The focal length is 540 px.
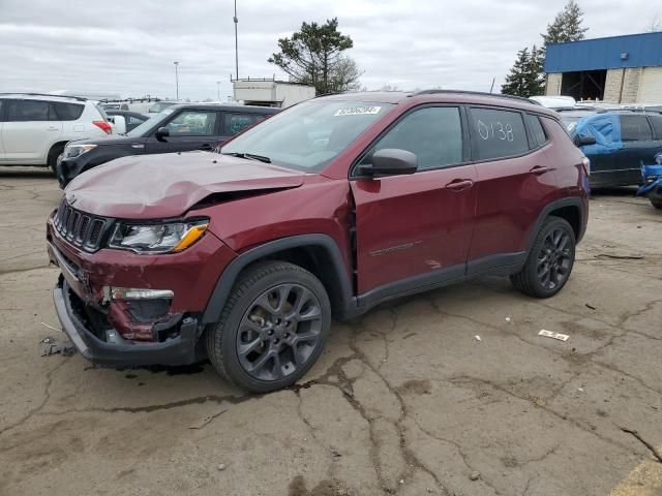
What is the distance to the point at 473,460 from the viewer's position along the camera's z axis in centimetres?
263

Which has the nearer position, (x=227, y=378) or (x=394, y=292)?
(x=227, y=378)

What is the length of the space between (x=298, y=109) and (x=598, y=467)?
10.6ft

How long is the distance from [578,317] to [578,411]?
1.57 m

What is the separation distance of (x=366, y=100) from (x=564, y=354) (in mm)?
2286

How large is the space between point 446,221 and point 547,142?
1562 mm

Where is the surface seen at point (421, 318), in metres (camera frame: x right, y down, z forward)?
(0.73, 0.58, 4.36)

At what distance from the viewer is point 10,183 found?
11.5 m

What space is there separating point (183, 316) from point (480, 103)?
280 centimetres

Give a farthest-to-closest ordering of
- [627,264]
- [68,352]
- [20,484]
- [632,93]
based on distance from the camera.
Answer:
[632,93]
[627,264]
[68,352]
[20,484]

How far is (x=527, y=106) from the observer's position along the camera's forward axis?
463cm

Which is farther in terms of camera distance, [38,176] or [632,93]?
[632,93]

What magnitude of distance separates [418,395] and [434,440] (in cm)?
44

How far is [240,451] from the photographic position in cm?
267

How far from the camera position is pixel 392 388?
3.28 m

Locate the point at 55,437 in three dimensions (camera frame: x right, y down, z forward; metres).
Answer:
(-1.41, 0.97, 2.75)

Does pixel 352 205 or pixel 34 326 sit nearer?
pixel 352 205

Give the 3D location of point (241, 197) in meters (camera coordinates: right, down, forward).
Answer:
(-0.48, -0.27, 2.88)

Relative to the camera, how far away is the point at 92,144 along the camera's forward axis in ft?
26.2

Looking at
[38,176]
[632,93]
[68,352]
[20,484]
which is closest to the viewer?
[20,484]

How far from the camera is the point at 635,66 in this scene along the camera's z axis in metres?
29.9

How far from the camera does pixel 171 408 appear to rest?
3014 mm

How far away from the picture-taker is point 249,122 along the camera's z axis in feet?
29.4
